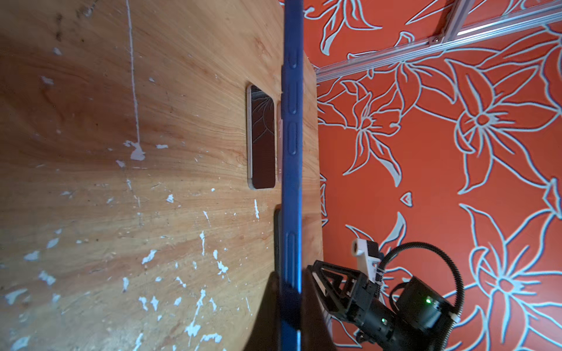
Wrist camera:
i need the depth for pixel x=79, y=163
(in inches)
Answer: 4.8 in.
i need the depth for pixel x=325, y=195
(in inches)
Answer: 28.2 in.
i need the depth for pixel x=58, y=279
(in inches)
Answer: 4.4 in.
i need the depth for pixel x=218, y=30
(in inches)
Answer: 9.7 in.
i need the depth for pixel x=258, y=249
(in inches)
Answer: 11.6 in.
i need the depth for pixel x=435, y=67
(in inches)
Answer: 24.0 in.
